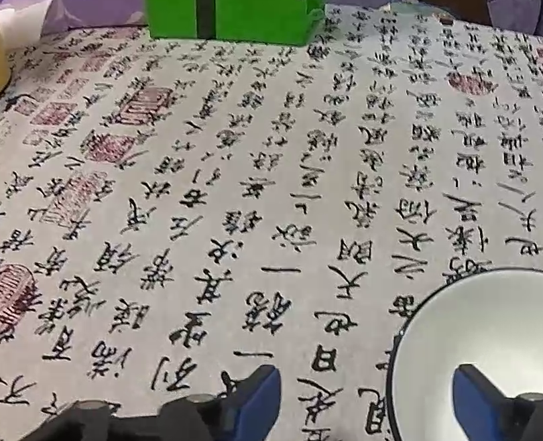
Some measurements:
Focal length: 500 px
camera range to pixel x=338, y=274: 26.2 centimetres
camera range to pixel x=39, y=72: 45.7 centimetres
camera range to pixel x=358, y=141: 34.9 centimetres
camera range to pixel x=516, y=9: 90.9 centimetres
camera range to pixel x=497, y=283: 18.3 centimetres
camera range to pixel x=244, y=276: 26.4 centimetres
